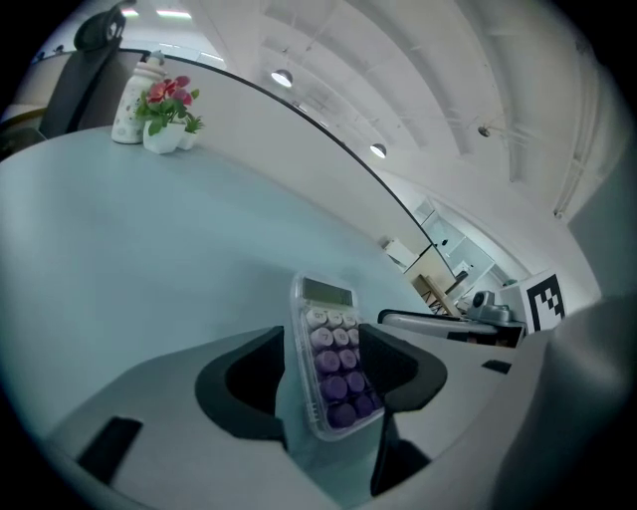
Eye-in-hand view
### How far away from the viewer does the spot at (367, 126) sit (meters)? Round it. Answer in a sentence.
From the lens, the spot at (367, 126) is about 4.05 m away.

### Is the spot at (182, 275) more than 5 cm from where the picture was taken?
yep

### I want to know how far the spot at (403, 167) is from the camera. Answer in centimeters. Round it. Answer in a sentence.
The distance between the lens and the spot at (403, 167) is 396 cm.

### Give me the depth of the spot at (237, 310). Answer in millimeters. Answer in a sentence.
Seen from the camera, the spot at (237, 310) lies at a depth of 121 mm.

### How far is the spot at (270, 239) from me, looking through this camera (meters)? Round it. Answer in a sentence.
Measured from the camera, the spot at (270, 239) is 0.24 m away.

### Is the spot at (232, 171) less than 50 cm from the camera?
yep

